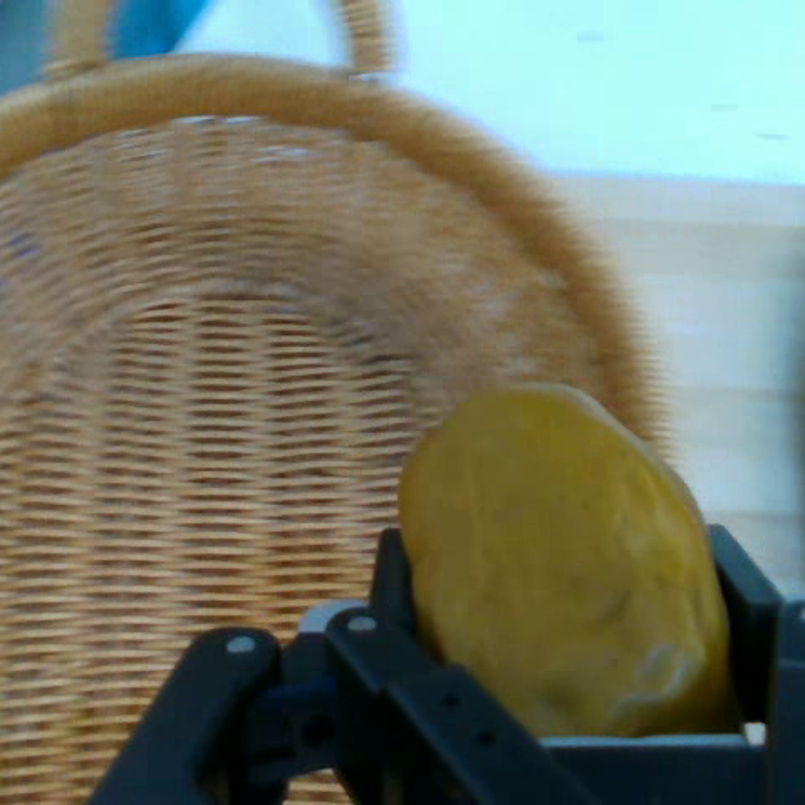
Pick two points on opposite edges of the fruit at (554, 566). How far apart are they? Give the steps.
True size ~ 4.4 cm
Endpoints: (412, 584), (709, 548)
Size in pixels = sqrt((709 - 412)**2 + (584 - 548)**2) = 299 px
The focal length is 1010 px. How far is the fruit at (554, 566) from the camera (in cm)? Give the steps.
Depth = focal length * true size / size in pixels = 1010 * 4.4 / 299 = 14.9 cm
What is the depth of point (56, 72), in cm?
31.6
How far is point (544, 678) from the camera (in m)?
0.138
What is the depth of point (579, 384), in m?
0.321
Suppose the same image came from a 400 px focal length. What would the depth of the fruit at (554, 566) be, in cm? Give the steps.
Depth = focal length * true size / size in pixels = 400 * 4.4 / 299 = 5.9 cm
